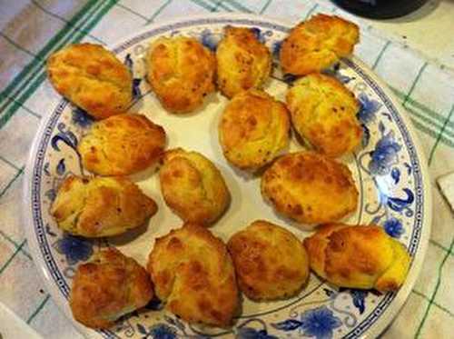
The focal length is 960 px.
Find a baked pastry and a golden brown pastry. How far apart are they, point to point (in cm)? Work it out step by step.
Baked pastry: at (101, 206), depth ≈ 63.6 cm
Golden brown pastry: at (358, 256), depth ≈ 61.7 cm
Difference across the image ≈ 17.1 cm
Depth difference = 63.6 - 61.7 = 1.9 cm
Distance = √(difference across the image² + depth difference²) = √(17.1² + 1.9²) = 17.2 cm
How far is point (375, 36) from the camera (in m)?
0.796
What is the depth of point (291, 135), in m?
0.700
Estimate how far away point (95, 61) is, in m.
0.689
